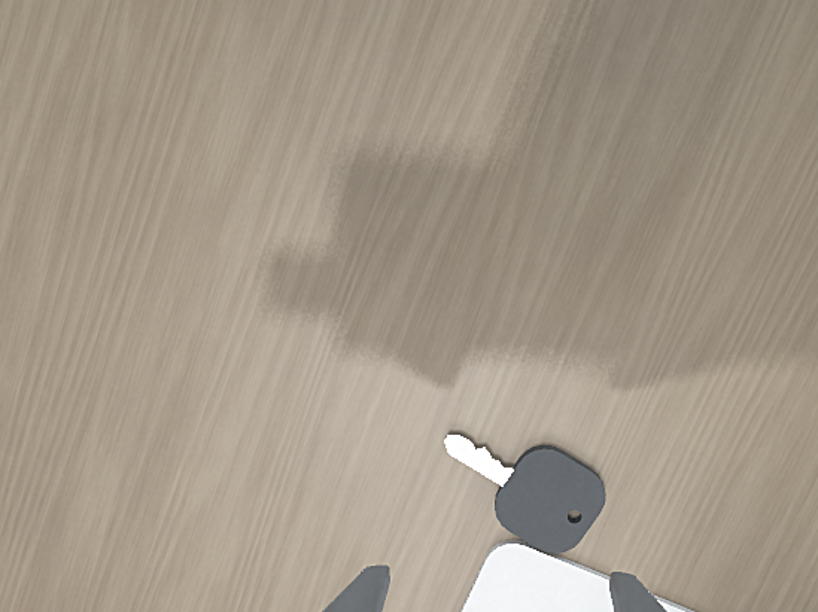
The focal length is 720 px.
> Along the approach direction, how far is the key past the fingertips?
Options: 38 mm | 72 mm | 20 mm
72 mm
> Compute the distance along the gripper's forward axis from the finger tips to the surface at (x=794, y=529).
Options: 22 mm | 33 mm | 50 mm | 76 mm
76 mm
> Would the tool's pointing direction hit within 9 mm of the key?
Options: Yes | No
No
> How far must the arm move sideways so the gripper is aligned with the surface at (x=794, y=529)?
Options: 83 mm left | 83 mm right
83 mm right
